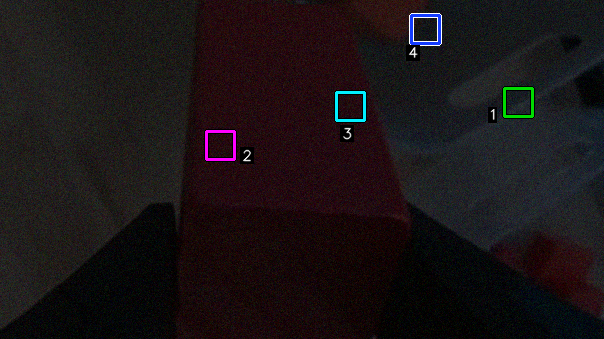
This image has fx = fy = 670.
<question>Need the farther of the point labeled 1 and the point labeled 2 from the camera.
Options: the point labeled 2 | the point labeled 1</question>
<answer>the point labeled 1</answer>
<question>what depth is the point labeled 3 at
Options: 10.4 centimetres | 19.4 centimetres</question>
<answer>10.4 centimetres</answer>
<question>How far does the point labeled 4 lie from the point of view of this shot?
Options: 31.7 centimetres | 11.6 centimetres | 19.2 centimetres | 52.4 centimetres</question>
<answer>31.7 centimetres</answer>
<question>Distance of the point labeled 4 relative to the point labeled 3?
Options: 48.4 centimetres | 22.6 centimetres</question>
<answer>22.6 centimetres</answer>
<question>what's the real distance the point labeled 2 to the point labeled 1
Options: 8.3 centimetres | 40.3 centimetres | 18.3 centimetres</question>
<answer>18.3 centimetres</answer>
